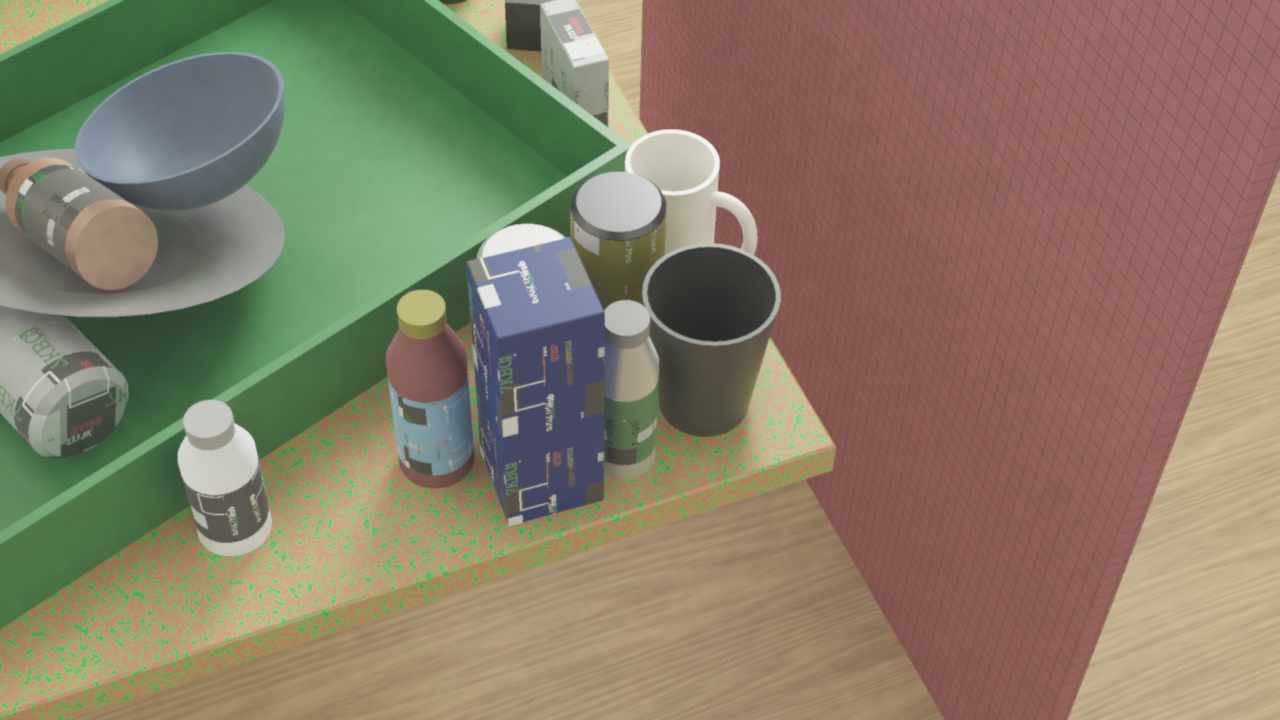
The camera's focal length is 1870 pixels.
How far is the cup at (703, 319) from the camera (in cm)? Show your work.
Real span ≈ 13.1 cm
Endpoints: (672, 425), (726, 245)
Span in the image = √((726 - 672)² + (425 - 245)²) = 188 px
Depth = focal length × real span / span in the image = 1870 × 13.1 / 188 = 130.3 cm
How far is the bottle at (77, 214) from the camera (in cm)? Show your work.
Real span ≈ 5.8 cm
Endpoints: (50, 253), (99, 183)
Span in the image = √((99 - 50)² + (253 - 183)²) = 85 px
Depth = focal length × real span / span in the image = 1870 × 5.8 / 85 = 127.6 cm
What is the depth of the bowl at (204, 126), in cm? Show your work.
Real span ≈ 15.1 cm
Endpoints: (88, 175), (284, 94)
Span in the image = √((284 - 88)² + (175 - 94)²) = 212 px
Depth = focal length × real span / span in the image = 1870 × 15.1 / 212 = 133.2 cm
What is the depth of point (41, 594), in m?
1.20
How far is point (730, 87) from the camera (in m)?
2.12
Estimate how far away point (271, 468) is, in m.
1.28
